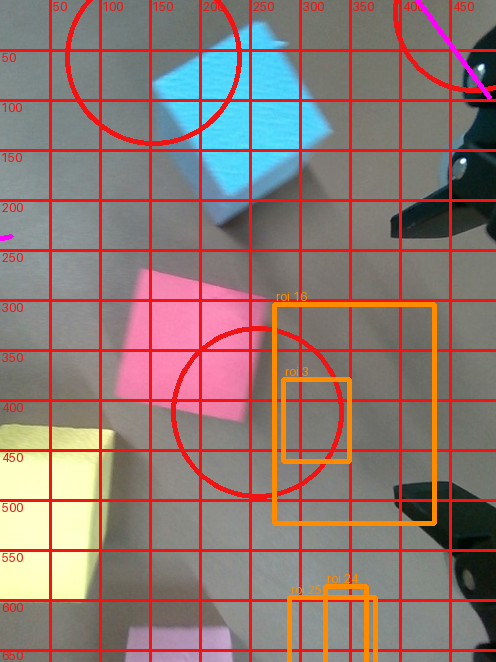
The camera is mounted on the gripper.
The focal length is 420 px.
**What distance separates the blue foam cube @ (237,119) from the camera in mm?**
Around 188 mm.

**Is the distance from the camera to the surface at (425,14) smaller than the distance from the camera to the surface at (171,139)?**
No.

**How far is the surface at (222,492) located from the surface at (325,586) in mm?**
Around 93 mm.

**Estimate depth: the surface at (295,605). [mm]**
Around 261 mm.

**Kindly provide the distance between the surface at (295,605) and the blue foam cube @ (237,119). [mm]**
Around 282 mm.

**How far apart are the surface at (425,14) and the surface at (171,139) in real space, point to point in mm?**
Around 192 mm.

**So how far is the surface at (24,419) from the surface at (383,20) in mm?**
Around 327 mm.

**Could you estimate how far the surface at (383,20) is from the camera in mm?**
Around 262 mm.

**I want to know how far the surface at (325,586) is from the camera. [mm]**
Around 264 mm.

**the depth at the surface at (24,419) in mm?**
Around 232 mm.

